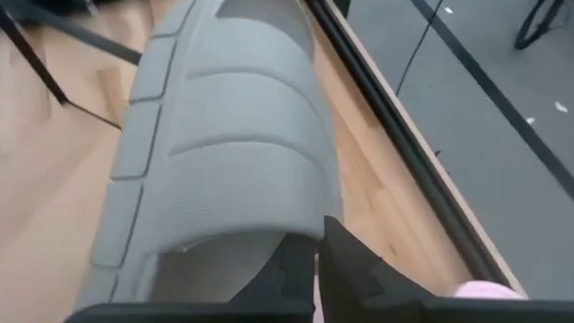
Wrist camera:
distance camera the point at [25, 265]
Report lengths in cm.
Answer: Roughly 29.6 centimeters
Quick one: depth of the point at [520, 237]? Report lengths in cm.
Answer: Roughly 124.5 centimeters
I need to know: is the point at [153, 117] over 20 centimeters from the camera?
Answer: No
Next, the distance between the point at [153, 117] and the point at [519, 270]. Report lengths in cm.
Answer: Roughly 144.7 centimeters
